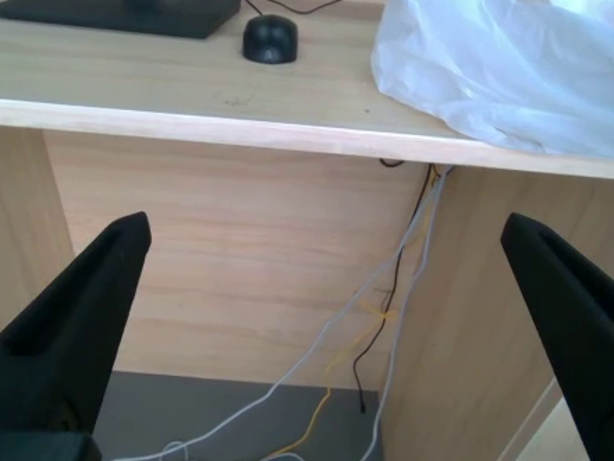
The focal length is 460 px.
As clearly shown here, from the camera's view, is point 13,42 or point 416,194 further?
point 416,194

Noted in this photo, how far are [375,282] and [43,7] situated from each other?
0.681 meters

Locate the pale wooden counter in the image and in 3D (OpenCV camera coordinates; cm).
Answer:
(130, 99), at (-12.4, -9.1, 31.9)

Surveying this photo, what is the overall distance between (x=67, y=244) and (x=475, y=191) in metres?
0.735

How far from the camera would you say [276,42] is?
397 mm

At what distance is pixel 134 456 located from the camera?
3.130ft

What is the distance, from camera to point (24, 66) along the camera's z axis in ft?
1.166

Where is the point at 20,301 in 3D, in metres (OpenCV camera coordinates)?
(-0.491, 0.122, 0.761)

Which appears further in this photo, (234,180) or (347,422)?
(347,422)

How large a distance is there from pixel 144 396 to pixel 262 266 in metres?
0.455

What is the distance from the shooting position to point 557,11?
0.258 m

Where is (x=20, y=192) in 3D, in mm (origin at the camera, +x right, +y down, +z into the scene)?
(-457, -59, 714)

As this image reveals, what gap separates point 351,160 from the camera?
30.36 inches

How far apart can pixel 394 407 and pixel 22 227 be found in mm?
780

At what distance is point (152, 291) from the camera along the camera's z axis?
3.128 feet

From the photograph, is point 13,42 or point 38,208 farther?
point 38,208

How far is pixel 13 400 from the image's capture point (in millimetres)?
68

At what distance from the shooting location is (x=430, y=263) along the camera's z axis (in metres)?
0.790
